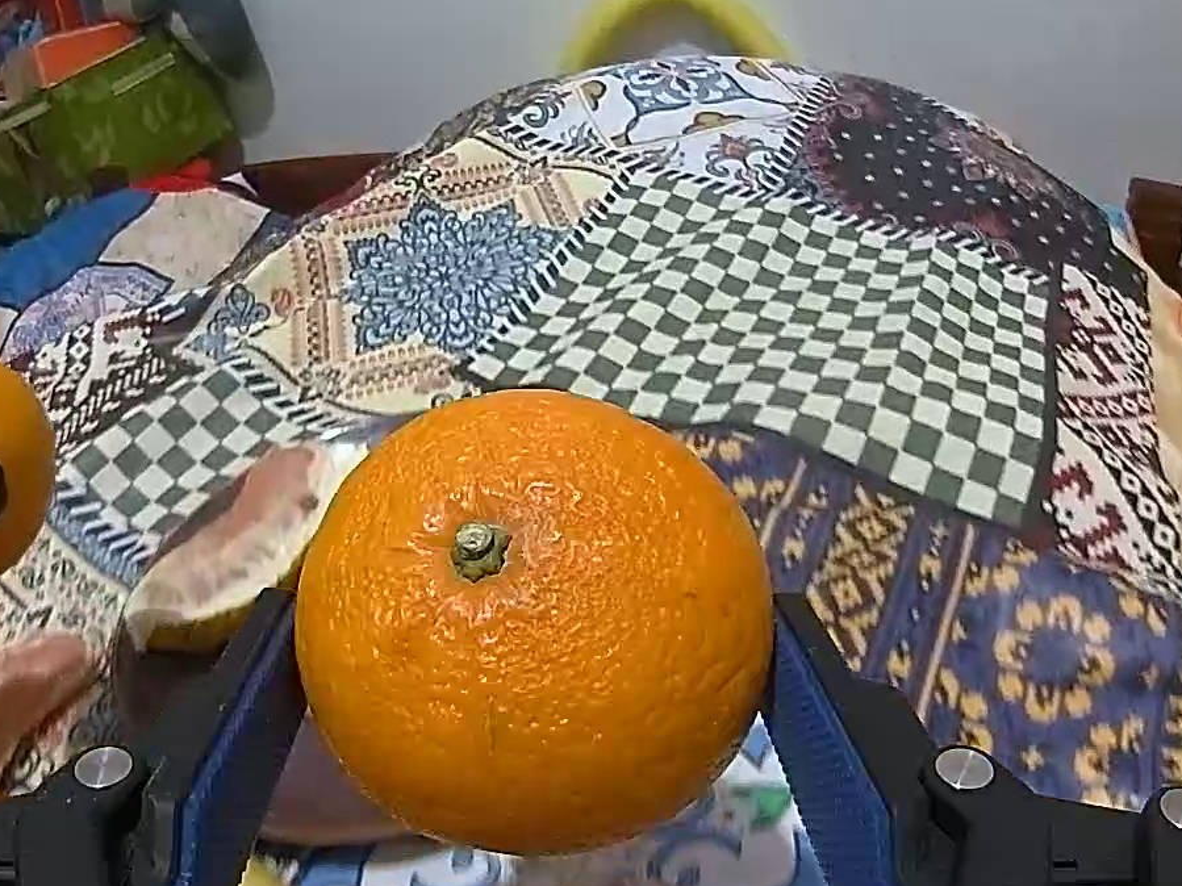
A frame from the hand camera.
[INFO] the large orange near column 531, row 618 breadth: 0.060 meters
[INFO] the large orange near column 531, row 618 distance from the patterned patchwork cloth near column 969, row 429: 0.274 meters
